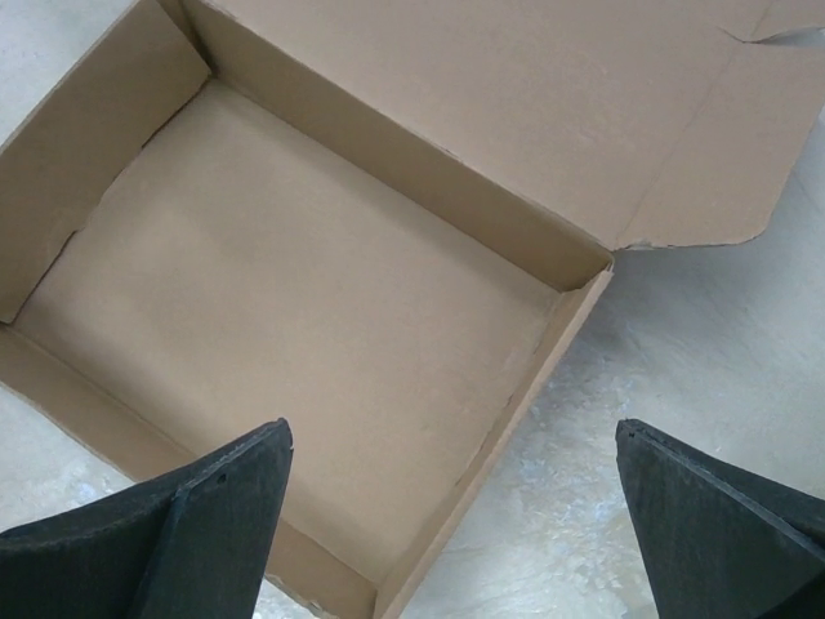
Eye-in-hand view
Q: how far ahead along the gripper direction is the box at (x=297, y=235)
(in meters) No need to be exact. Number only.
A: 0.16
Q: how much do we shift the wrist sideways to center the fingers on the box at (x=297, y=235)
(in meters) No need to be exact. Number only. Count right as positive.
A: -0.09
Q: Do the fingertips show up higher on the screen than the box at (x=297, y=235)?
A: no
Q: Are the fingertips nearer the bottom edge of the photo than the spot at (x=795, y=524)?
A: no
